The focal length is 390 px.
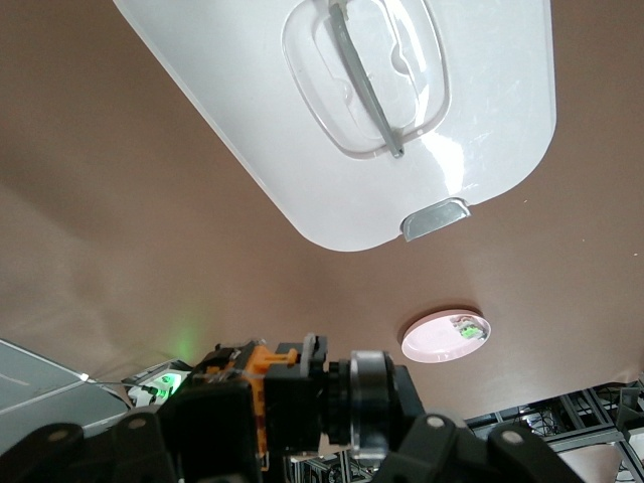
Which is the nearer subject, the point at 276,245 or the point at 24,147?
the point at 24,147

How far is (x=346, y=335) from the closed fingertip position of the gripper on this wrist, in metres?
0.633

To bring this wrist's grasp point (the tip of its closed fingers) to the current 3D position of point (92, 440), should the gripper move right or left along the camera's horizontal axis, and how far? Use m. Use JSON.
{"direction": "left", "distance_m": 0.056}

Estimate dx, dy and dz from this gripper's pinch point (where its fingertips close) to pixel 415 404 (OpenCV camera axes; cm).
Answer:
(3.9, -1.2, -4.0)

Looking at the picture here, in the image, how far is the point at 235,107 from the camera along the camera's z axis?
0.274 metres

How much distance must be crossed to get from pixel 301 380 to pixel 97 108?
425 millimetres

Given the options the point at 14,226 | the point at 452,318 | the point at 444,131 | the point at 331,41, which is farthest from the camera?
the point at 452,318

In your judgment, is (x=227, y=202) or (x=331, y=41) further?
(x=227, y=202)

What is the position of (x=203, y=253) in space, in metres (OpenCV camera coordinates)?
(-0.182, 0.011, 0.585)

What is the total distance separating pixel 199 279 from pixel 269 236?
14.6cm

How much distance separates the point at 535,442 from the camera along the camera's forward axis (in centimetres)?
10.1

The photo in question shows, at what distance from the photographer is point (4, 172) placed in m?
0.460

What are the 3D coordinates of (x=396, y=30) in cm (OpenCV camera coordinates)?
(4.6, -13.7, 24.7)

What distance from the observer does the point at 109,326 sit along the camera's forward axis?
27.25 inches

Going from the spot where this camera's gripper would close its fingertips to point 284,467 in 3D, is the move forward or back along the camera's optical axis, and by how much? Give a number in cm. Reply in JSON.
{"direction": "back", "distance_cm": 3.9}

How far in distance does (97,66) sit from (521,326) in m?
0.852

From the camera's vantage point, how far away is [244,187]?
506 millimetres

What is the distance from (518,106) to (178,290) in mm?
551

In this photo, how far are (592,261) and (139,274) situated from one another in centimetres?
76.4

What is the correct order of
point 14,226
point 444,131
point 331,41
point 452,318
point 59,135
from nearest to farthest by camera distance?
point 331,41 → point 444,131 → point 59,135 → point 14,226 → point 452,318

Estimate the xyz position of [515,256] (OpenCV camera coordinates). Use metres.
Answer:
(0.320, 0.017, 0.652)

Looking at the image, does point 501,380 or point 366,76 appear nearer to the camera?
point 366,76

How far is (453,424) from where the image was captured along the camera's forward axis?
111 mm

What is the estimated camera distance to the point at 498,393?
1.069m

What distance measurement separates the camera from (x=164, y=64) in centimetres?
25.2

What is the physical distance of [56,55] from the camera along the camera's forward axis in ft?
1.237

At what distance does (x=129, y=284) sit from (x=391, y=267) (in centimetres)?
42.4
